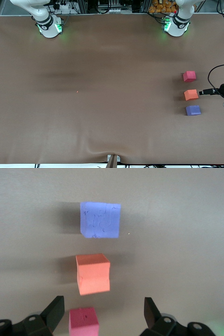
Operator: Please determine how far apart the pinkish-red cube near (83, 322) and the purple-blue cube near (101, 219) are.
[A] 12.7 centimetres [B] 7.2 centimetres [C] 4.1 centimetres [D] 22.4 centimetres
Robot: D
Operator: Say the depth of the pinkish-red cube near (83, 322).
[A] 17.7 centimetres [B] 29.8 centimetres
Robot: B
Operator: Which would the camera see as farther away: the purple-blue cube near (101, 219) or the spot at pixel (135, 314)?
[A] the spot at pixel (135, 314) [B] the purple-blue cube near (101, 219)
Robot: A
Operator: What's the depth of the orange block near (92, 279) in this frame?
[A] 50.6 centimetres [B] 25.9 centimetres
Robot: B
Operator: Tell me how far into the scene the spot at pixel (1, 279) sits, measured from the camera.
[A] 16.9 centimetres [B] 25.4 centimetres [C] 38.4 centimetres [D] 57.9 centimetres
Robot: B
